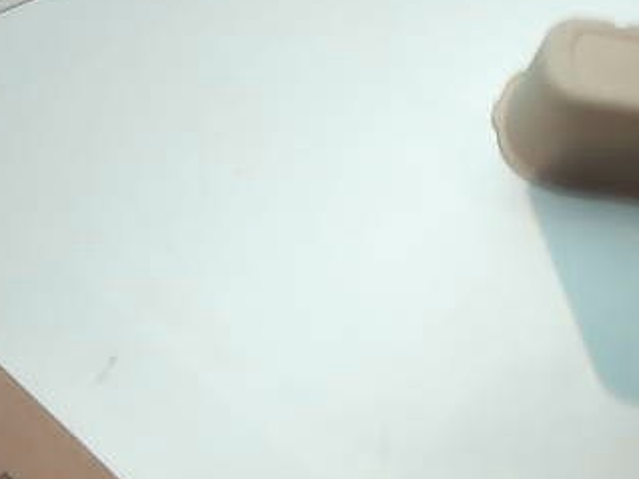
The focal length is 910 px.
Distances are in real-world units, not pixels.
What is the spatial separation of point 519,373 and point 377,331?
0.221 ft

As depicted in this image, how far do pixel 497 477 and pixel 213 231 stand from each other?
0.19 metres

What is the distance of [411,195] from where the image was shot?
0.48 m

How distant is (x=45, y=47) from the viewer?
562 millimetres

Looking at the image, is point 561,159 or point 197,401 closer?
point 197,401

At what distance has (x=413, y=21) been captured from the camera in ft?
1.94

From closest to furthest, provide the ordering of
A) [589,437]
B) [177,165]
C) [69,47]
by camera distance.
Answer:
[589,437] → [177,165] → [69,47]

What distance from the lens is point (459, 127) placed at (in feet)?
1.70

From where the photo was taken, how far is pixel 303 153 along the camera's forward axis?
50.2cm

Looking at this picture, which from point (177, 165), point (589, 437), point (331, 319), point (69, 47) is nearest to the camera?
point (589, 437)

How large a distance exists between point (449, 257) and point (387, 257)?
3.1 cm

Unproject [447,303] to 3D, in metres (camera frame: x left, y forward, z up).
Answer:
(-0.061, 0.430, -0.031)

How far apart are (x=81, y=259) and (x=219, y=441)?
0.12 metres

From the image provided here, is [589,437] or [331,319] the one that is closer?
[589,437]

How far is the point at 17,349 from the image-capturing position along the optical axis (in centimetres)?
41.3

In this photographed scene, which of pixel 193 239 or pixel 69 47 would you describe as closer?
pixel 193 239

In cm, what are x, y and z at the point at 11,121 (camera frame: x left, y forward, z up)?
(16.7, 51.5, 6.5)

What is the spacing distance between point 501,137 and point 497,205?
0.06 meters

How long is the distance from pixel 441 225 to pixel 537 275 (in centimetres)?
5.7

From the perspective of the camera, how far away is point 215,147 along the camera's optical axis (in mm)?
504

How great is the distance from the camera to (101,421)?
38.8 centimetres

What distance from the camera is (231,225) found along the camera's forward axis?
46.4cm

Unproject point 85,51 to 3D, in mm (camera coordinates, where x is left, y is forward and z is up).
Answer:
(139, 560, 113)
